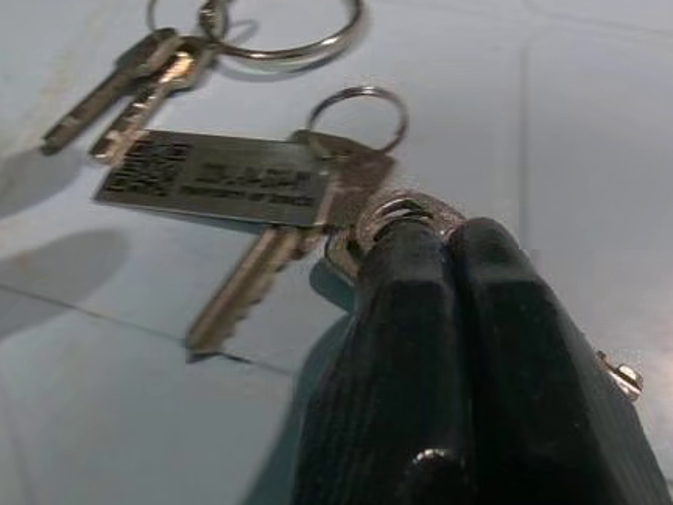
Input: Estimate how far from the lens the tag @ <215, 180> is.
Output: Estimated at 13.1 centimeters.
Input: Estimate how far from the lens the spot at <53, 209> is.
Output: Estimated at 13.0 centimeters.
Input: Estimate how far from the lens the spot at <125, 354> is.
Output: Estimated at 10.6 centimeters.
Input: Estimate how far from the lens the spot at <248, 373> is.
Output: Estimated at 10.9 centimeters.
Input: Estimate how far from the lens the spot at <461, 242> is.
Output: Estimated at 10.2 centimeters.
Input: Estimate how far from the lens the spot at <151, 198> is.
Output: Estimated at 13.2 centimeters.
